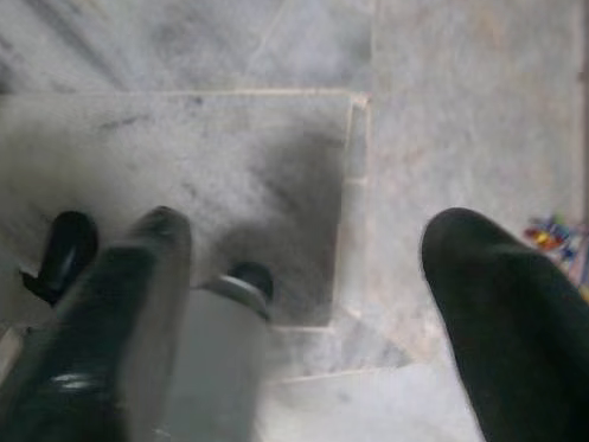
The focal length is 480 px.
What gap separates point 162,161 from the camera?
652 millimetres

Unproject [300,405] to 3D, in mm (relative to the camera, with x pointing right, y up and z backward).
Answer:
(6, -243, -647)

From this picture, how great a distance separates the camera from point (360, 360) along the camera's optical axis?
2.131 feet

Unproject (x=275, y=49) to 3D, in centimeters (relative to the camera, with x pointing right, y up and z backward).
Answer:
(-2.7, 24.1, -66.2)

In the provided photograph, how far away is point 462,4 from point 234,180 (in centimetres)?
40.5

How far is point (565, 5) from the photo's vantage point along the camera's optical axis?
0.679 m

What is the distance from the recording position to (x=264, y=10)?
2.180 feet

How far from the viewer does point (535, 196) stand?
66.3 centimetres

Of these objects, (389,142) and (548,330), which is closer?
(548,330)

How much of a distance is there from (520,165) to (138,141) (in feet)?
1.717

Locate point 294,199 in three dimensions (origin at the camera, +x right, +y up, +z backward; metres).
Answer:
(-0.001, 0.030, -0.654)

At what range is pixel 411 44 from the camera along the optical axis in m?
0.668

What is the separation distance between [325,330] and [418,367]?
0.131 metres

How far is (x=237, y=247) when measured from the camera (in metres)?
0.652

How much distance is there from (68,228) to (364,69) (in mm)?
454

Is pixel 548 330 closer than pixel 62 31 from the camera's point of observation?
Yes

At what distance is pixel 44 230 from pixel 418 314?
0.520 m

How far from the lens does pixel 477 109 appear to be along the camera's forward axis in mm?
666

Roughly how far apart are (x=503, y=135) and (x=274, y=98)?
31.5 centimetres

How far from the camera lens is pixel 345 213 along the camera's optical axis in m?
0.655
